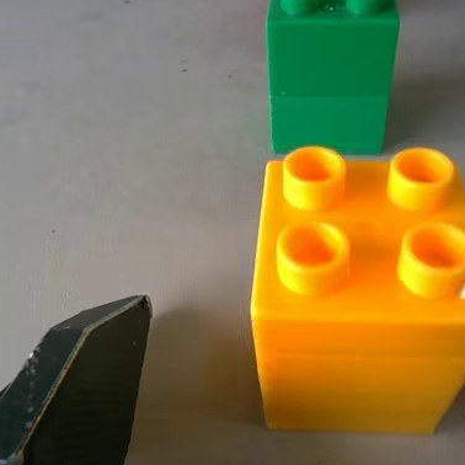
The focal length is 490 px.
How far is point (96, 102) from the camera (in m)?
0.164
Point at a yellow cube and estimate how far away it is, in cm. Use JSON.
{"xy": [368, 305], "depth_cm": 6.8}
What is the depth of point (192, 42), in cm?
18.4
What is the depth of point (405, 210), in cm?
8.0
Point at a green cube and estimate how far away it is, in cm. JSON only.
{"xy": [331, 70], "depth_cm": 12.1}
